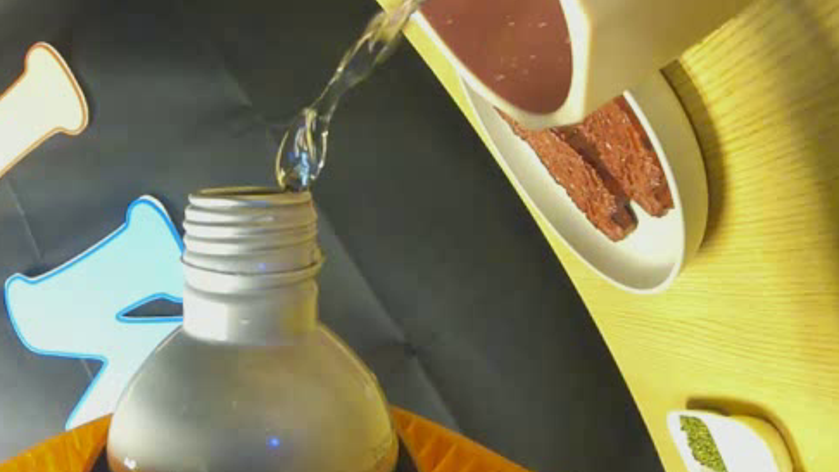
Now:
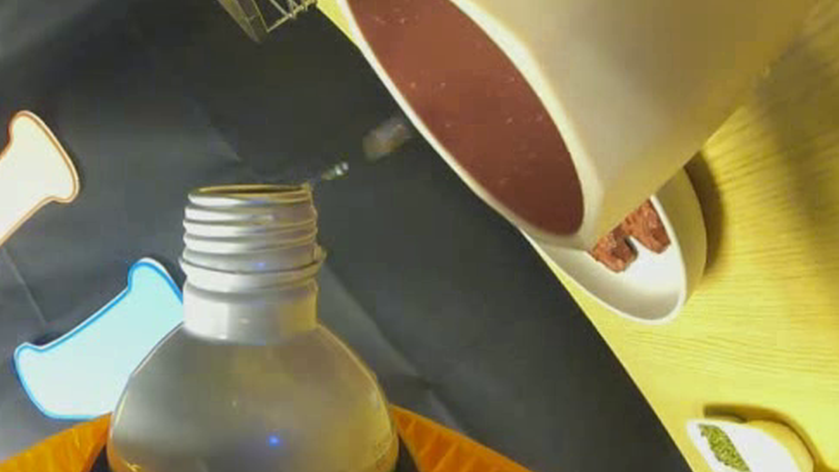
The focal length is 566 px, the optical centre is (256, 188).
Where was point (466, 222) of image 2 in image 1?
[468, 186]
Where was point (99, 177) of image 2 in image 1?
[108, 111]
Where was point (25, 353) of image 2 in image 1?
[16, 284]
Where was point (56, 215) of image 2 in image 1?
[61, 146]
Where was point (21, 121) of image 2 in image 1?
[37, 52]
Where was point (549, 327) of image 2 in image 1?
[539, 301]
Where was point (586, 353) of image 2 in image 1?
[573, 332]
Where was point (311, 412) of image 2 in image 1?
moved
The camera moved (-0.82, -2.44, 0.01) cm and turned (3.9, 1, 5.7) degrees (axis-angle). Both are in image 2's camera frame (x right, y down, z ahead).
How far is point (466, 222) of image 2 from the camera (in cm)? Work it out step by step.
In image 1: (468, 186)
Lens distortion: too large to triangulate
Depth by eye: about 54.1 cm
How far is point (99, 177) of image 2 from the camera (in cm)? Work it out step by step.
In image 1: (108, 111)
Lens distortion: too large to triangulate
Depth by eye: about 68.0 cm
